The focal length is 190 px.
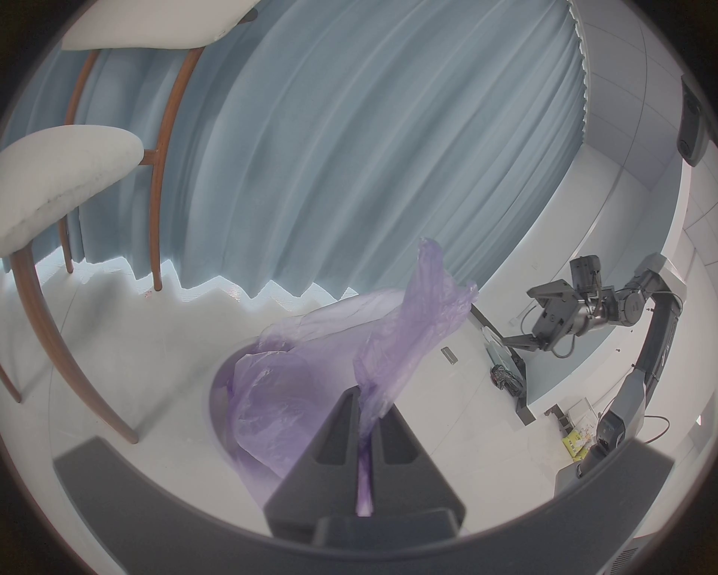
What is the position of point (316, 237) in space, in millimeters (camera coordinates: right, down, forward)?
(-133, -162, 599)

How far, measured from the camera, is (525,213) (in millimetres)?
1269

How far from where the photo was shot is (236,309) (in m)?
0.56

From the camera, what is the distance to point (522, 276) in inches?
66.14

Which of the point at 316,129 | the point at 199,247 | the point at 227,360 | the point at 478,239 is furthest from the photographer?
the point at 478,239

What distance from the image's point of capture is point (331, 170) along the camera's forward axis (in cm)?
50.0

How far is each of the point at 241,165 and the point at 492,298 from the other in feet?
7.79

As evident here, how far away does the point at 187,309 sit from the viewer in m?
0.45

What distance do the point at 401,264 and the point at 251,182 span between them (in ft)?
2.43

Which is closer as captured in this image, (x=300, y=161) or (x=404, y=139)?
(x=300, y=161)

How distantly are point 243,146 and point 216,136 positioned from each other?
87mm

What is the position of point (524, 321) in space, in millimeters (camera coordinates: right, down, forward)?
(1796, 352, 1684)

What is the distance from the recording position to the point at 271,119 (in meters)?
0.35

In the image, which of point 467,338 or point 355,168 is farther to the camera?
point 467,338

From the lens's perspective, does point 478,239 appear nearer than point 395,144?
No

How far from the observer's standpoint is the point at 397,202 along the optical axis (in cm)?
63.8

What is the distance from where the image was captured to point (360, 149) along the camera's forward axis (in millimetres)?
466

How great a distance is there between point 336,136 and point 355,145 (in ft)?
0.19

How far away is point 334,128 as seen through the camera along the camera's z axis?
431mm

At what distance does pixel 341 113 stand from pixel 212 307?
66.9cm

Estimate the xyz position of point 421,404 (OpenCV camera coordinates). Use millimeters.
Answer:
(249, 463, 682)

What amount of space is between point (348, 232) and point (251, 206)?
0.35 metres

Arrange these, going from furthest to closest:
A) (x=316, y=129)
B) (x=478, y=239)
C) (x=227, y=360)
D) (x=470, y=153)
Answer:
(x=478, y=239), (x=470, y=153), (x=316, y=129), (x=227, y=360)
